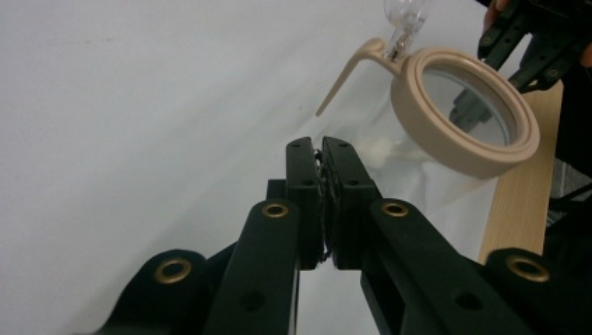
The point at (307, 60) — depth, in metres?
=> 0.285
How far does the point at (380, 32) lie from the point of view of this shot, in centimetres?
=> 34.9
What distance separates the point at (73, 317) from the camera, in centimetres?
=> 13.9
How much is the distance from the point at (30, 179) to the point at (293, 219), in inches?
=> 6.7
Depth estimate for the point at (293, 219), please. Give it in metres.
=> 0.074
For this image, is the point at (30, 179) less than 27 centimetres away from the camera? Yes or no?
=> Yes
